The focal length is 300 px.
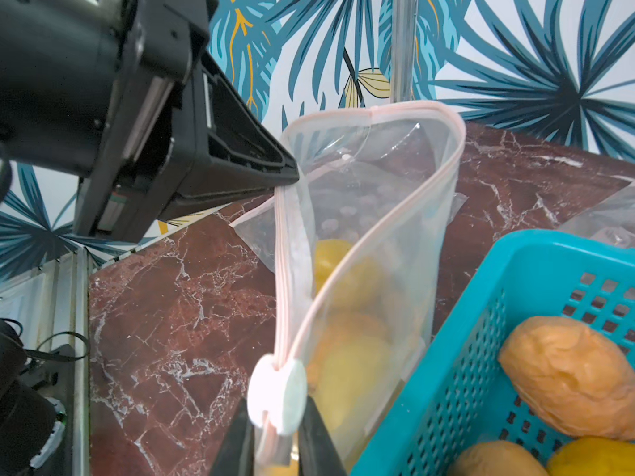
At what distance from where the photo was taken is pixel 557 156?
49.3 centimetres

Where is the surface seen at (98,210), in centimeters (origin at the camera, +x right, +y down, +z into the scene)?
(-8.8, -1.0, 10.9)

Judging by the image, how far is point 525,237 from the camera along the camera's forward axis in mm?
240

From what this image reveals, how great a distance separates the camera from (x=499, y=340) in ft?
0.804

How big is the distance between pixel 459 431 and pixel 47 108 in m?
0.273

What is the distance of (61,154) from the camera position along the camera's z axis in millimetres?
87

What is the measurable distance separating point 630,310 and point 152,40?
29.7 cm

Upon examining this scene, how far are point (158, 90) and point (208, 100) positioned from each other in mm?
42

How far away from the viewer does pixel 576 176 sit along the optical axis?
455 millimetres

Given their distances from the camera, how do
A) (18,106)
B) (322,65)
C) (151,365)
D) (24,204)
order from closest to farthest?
1. (18,106)
2. (151,365)
3. (24,204)
4. (322,65)

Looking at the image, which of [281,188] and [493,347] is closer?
[281,188]

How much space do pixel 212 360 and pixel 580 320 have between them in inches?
12.24

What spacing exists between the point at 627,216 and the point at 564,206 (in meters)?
0.052

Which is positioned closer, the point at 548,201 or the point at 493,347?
the point at 493,347

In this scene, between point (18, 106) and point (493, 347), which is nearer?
point (18, 106)

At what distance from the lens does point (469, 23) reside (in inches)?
22.49

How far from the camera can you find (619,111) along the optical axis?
47.8 cm

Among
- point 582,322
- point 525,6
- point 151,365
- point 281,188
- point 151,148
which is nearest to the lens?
point 151,148

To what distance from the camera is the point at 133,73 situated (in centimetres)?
7.0

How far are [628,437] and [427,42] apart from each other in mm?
646

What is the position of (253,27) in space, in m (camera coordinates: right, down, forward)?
(-0.110, -0.325, 0.490)

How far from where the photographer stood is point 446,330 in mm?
192

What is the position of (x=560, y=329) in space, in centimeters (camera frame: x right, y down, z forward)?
(15.1, 5.4, 21.6)
